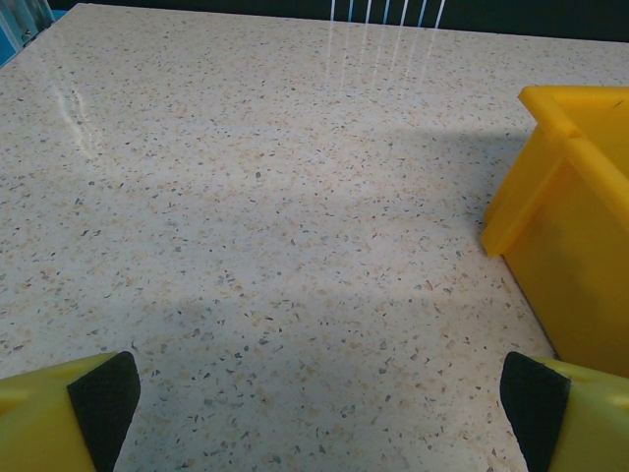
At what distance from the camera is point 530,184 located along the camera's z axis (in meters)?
0.17

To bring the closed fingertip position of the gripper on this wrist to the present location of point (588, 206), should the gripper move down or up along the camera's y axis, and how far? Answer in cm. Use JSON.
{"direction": "up", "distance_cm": 4.5}

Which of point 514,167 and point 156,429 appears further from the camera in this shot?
point 514,167

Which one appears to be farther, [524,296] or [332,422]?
[524,296]

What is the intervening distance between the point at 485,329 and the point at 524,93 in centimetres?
10.8

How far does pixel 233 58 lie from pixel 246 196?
174 mm

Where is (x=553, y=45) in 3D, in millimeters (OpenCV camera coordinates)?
(245, -194, 387)

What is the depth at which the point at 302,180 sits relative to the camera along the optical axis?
23.9 centimetres

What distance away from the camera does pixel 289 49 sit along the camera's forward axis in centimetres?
35.1

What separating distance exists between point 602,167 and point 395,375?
0.366 feet

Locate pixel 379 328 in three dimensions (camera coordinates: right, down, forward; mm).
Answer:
(30, 43, 176)

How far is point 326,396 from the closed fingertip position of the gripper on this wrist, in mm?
70

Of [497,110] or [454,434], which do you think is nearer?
[454,434]

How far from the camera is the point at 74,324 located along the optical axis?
0.17 meters

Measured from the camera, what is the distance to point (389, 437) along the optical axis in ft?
0.48

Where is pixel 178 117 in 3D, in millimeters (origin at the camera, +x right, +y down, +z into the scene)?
(-98, -85, 275)

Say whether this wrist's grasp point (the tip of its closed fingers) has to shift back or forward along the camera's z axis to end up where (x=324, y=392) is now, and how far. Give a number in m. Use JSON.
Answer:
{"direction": "forward", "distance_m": 0.064}

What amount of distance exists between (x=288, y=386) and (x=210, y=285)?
62mm

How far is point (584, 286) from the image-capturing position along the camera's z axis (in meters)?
0.15

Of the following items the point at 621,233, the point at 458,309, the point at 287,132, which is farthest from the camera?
the point at 287,132

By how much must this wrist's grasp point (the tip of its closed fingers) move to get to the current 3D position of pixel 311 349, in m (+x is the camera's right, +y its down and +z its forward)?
(-0.003, 0.016, 0.075)

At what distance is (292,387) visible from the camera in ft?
0.52

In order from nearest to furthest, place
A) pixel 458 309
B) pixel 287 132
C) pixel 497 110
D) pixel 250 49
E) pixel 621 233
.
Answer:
pixel 621 233 < pixel 458 309 < pixel 287 132 < pixel 497 110 < pixel 250 49

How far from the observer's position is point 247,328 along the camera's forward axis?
6.82 inches

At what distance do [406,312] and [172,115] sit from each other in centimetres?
21.4

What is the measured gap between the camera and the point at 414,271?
198 mm

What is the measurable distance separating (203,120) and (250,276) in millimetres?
141
